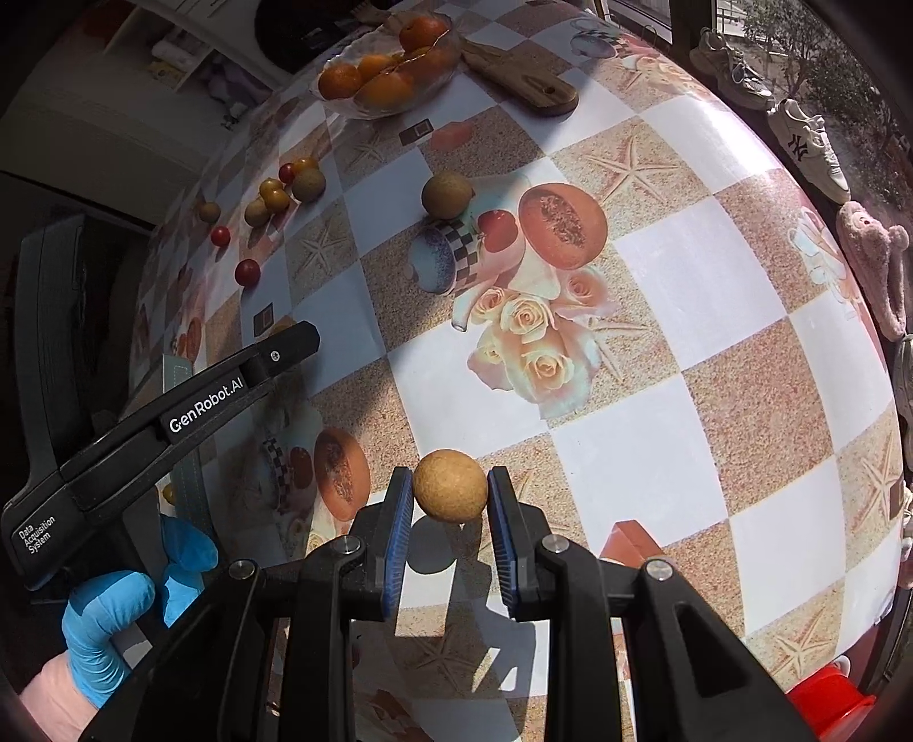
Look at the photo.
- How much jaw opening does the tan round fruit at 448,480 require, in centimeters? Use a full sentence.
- From the image, the width of the tan round fruit at 448,480 is estimated at 2.4 cm.
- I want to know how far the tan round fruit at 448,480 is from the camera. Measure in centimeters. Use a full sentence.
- The tan round fruit at 448,480 has a depth from the camera of 10.6 cm.
